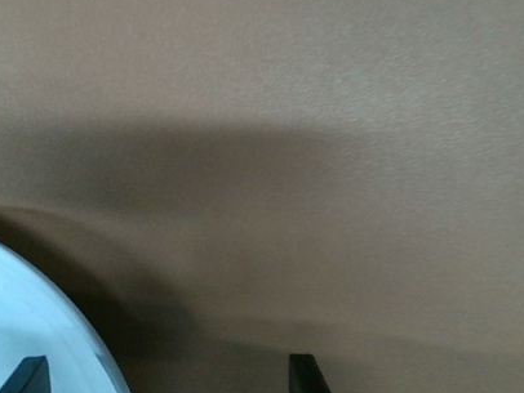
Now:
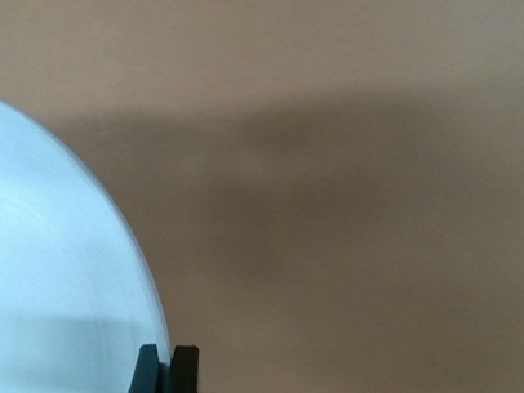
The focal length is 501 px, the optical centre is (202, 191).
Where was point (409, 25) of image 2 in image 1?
out of view
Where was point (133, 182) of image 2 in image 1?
out of view
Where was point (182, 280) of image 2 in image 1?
out of view
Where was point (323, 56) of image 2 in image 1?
out of view
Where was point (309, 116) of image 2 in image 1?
out of view
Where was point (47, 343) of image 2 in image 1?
out of view
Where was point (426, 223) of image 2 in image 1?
out of view
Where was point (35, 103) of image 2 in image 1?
out of view
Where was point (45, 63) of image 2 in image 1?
out of view
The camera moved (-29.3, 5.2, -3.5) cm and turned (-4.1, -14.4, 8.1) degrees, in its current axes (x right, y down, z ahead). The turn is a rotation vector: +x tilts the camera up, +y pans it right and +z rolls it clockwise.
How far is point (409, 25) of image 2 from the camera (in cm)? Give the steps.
Same point in image 1: out of view, so can't triangulate
Depth by eye ~ 28.7 cm
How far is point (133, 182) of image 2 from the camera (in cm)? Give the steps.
Same point in image 1: out of view, so can't triangulate
Depth by eye ~ 38.0 cm
